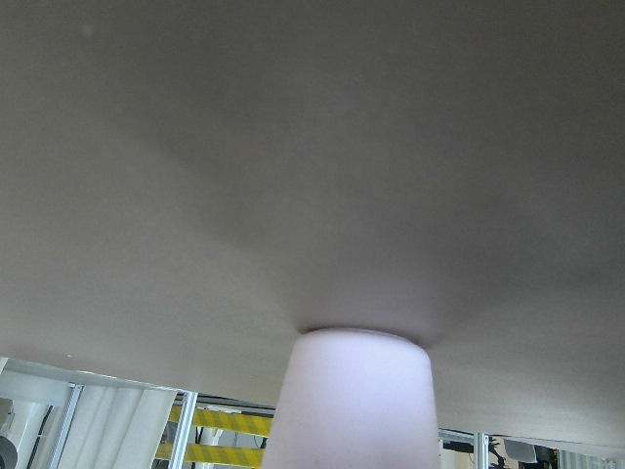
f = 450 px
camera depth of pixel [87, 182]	9.1 cm
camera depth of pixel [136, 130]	7.2 cm
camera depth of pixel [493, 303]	12.8 cm
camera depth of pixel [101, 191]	9.4 cm
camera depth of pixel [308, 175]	7.8 cm
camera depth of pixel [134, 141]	7.5 cm
